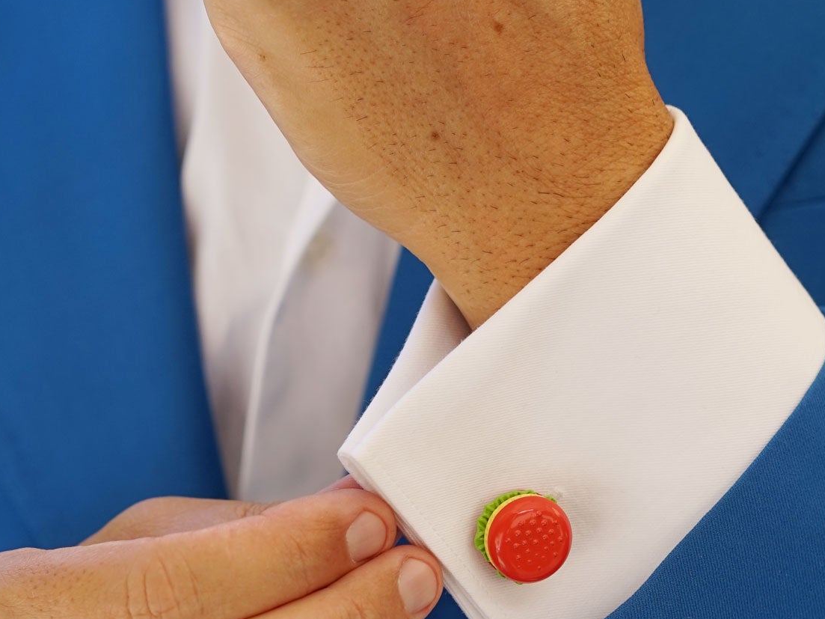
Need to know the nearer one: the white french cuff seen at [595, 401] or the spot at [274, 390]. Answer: white french cuff seen at [595, 401]
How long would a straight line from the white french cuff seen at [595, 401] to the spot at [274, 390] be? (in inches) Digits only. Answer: 7
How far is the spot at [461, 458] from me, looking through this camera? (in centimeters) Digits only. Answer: 59
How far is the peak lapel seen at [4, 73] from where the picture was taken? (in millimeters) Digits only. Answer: 768
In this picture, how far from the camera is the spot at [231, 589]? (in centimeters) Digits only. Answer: 59
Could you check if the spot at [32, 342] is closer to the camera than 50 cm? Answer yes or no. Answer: no
